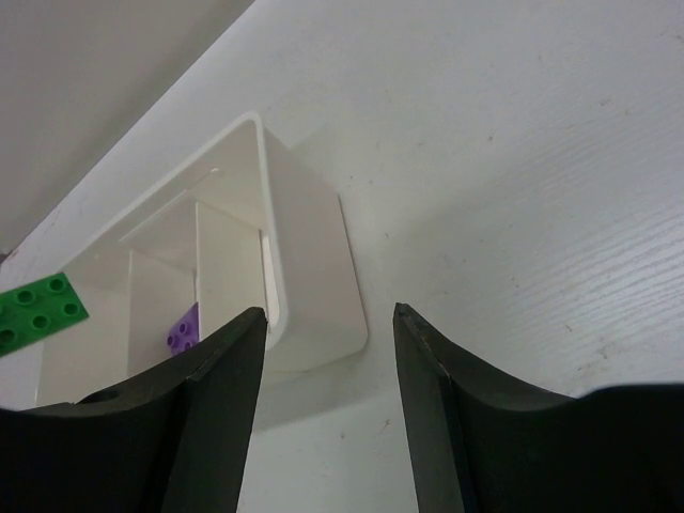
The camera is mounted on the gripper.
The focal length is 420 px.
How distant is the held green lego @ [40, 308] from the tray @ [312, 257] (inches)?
5.9
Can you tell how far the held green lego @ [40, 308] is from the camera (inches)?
8.9
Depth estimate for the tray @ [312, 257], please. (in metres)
0.231
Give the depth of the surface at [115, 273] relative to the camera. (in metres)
0.368
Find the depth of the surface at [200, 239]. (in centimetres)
28.6
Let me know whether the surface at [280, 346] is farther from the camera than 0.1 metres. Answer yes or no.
yes
